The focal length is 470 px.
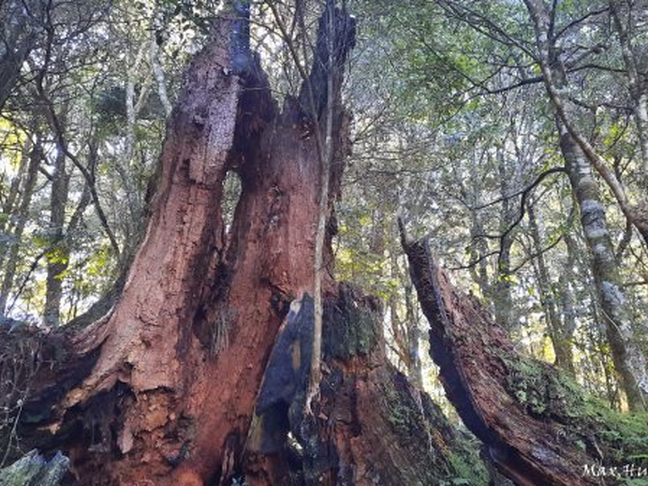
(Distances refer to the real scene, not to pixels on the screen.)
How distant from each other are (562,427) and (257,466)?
244 cm

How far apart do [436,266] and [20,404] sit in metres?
3.62

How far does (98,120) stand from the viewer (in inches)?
356

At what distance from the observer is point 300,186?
205 inches

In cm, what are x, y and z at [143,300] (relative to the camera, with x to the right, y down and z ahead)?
(-163, 52, 429)

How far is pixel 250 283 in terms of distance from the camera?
4803mm

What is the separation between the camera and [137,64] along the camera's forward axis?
891 cm

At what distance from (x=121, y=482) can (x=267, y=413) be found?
48.9 inches

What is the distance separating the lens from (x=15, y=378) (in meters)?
3.84

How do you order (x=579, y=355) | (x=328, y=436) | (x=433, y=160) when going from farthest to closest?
(x=579, y=355)
(x=433, y=160)
(x=328, y=436)

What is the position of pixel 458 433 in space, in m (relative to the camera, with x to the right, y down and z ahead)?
(1.61, 2.28, 5.60)

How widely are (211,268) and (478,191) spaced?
8.66 meters

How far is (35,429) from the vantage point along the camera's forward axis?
12.6 ft

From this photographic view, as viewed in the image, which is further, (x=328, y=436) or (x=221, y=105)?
(x=221, y=105)

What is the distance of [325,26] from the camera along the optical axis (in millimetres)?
5430

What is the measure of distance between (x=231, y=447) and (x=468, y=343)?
230cm

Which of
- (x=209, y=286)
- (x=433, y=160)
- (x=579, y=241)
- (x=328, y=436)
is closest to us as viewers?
(x=328, y=436)

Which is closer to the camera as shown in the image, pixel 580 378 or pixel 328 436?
pixel 328 436

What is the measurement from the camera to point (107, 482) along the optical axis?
377 cm

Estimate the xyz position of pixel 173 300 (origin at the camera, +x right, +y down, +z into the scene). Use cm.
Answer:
(-140, 54, 441)

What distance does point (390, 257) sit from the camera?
1225 cm

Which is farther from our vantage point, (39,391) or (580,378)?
(580,378)

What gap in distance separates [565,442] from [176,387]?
3188 millimetres
